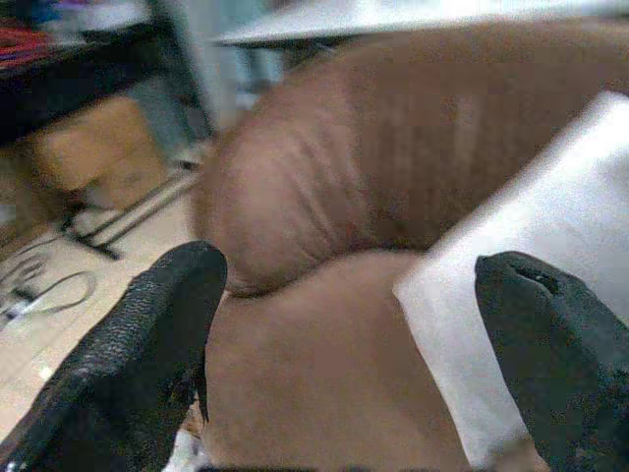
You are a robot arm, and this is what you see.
The depth of pixel column 515, row 74 is 585 millimeters.
The depth of pixel column 406, row 458 is 448 millimeters.
The depth of pixel column 338, row 285 is 704 millimeters.
The depth of pixel column 342, row 266 is 754 millimeters.
The depth of pixel column 42, row 355 is 1213 millimeters.
The depth of pixel column 250, row 294 is 723 millimeters.
Pixel column 301, row 230 is at a depth of 711 millimeters.
